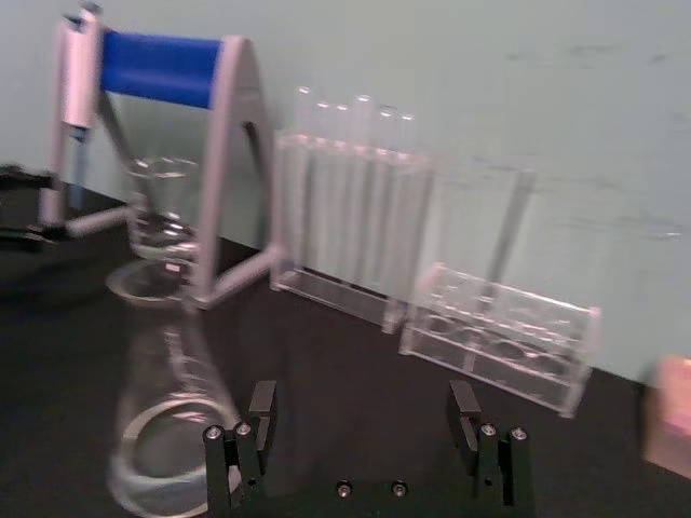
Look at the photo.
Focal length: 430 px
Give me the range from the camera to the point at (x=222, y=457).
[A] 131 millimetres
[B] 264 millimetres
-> [A]
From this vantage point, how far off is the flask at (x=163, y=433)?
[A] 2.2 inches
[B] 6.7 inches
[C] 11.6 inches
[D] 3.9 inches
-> [C]
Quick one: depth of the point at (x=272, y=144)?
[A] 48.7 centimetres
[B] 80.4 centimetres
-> [A]
